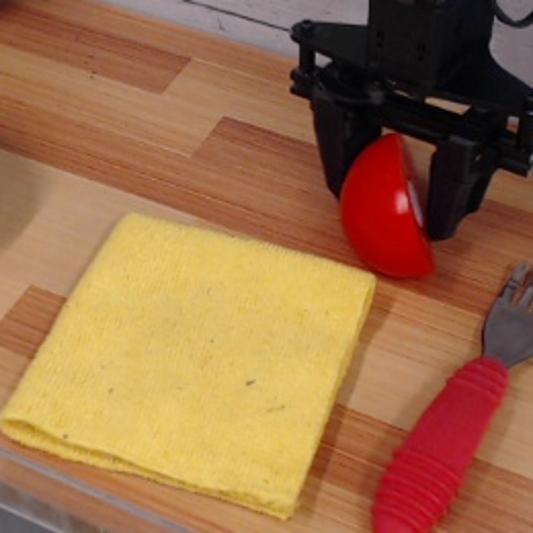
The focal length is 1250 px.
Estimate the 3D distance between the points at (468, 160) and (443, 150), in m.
0.01
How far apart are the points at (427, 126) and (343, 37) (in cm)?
4.6
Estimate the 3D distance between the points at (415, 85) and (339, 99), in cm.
3.6
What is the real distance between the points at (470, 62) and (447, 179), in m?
0.04
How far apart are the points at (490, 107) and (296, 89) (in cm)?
8.7
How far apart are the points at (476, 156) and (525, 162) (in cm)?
1.7
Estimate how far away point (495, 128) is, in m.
0.45
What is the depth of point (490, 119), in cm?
44.3
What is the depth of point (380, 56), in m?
0.45
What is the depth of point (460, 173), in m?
0.45
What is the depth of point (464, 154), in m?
0.44
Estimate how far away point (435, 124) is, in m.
0.46
